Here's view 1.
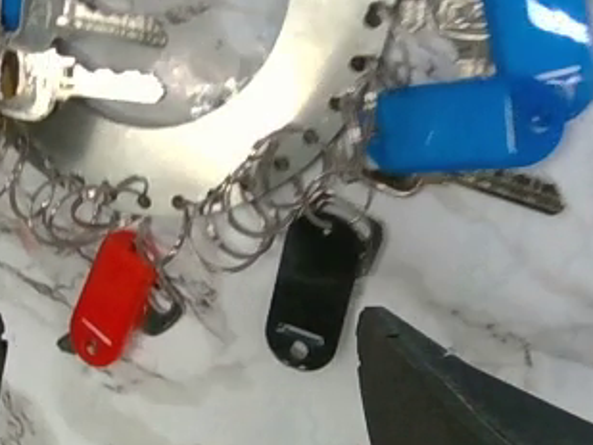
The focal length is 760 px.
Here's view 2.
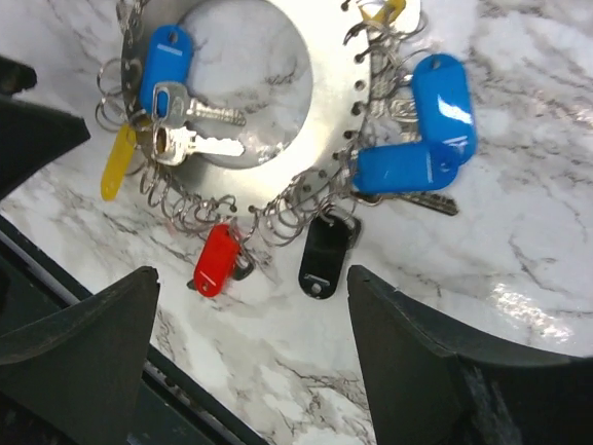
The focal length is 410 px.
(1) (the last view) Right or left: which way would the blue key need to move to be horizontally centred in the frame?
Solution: left
